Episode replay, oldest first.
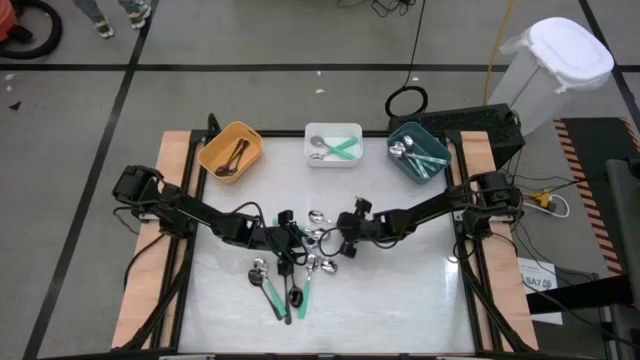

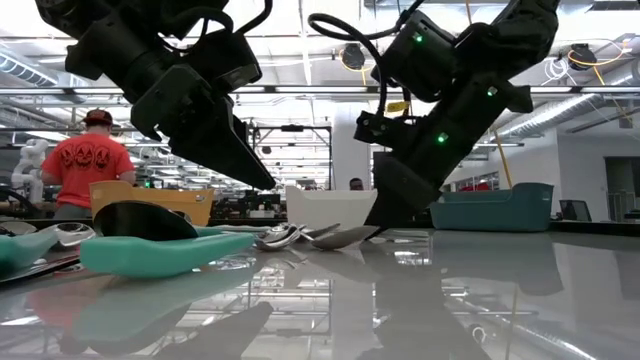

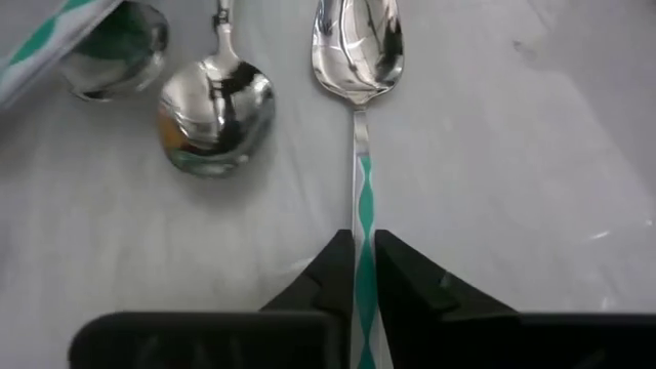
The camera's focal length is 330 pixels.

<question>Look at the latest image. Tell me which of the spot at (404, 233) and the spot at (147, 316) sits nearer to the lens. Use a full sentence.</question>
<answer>The nearer to the camera, of the spot at (404, 233) and the spot at (147, 316), is the spot at (147, 316).</answer>
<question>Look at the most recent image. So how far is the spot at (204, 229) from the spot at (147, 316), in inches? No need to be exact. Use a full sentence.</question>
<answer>Going straight from the spot at (204, 229) to the spot at (147, 316) covers 4 inches.</answer>
